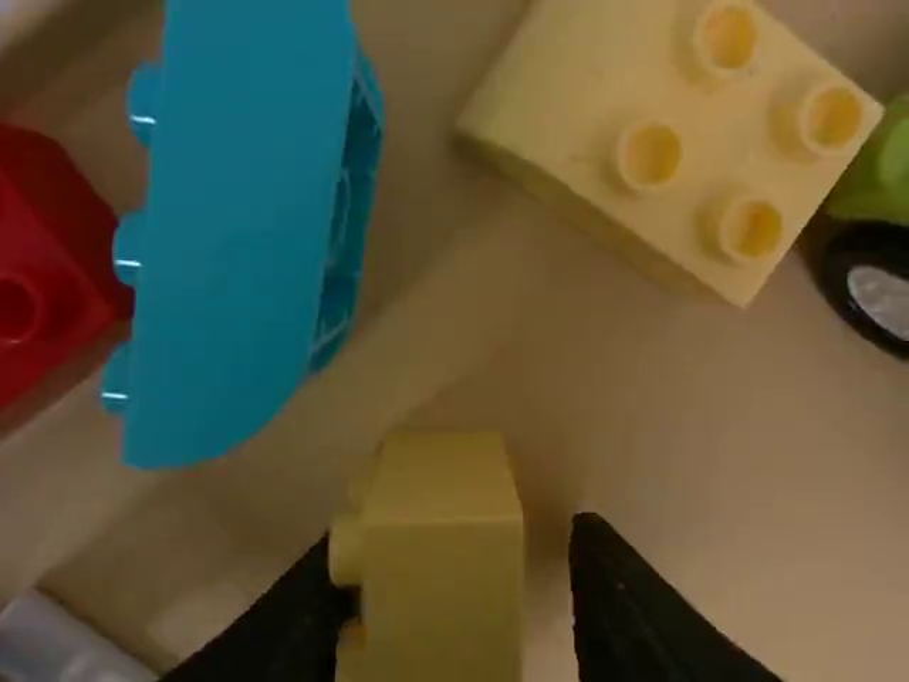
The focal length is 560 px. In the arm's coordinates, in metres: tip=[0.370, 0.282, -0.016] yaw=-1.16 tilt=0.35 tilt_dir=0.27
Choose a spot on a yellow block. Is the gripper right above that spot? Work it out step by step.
Yellow block: pixel (442, 569)
Going straight down, the gripper lands at: (469, 547)
Gap right in the image: about -0.005 m
Gap up in the image: about 0.012 m (measured parallel to the ground, though from here the point appears below the landing spot)
Image right, in the arm's axes = (cos(yaw), sin(yaw)) = (cos(-1.16), sin(-1.16)) = (0.399, -0.917)
Image up, in the arm's axes = (-sin(yaw), cos(yaw)) = (0.917, 0.399)
Move = gap right * image right + gap up * image up = -0.005 * (0.399, -0.917) + 0.012 * (0.917, 0.399) = (0.009, 0.009) m
New position = tip + move = (0.370, 0.282) + (0.009, 0.009) = (0.379, 0.291) m
Length of the move = sqrt(0.009^2 + 0.009^2) = 0.013 m
Lined up (within 0.02 m)? 0.013 < 0.02, so yes
